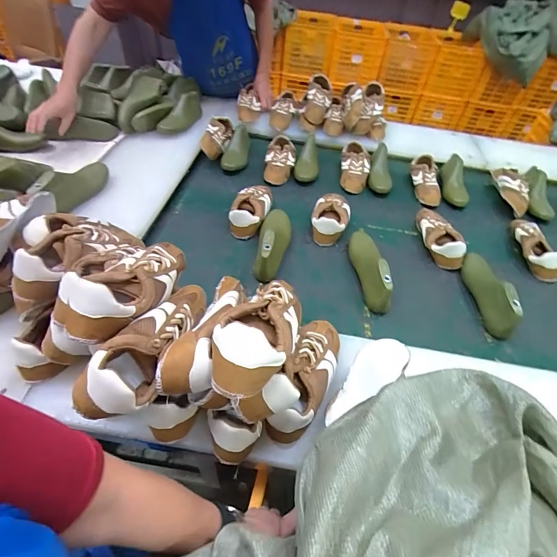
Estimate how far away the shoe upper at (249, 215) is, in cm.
89.8
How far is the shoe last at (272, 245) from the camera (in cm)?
81.9
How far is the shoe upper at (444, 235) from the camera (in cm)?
90.5
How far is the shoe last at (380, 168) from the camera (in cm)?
111.3
